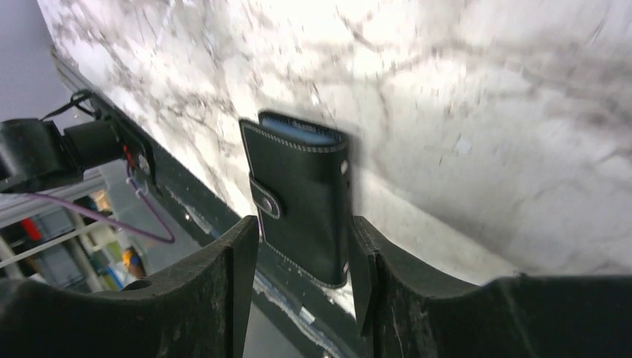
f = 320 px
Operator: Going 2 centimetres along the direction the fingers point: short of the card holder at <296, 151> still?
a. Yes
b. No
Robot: a
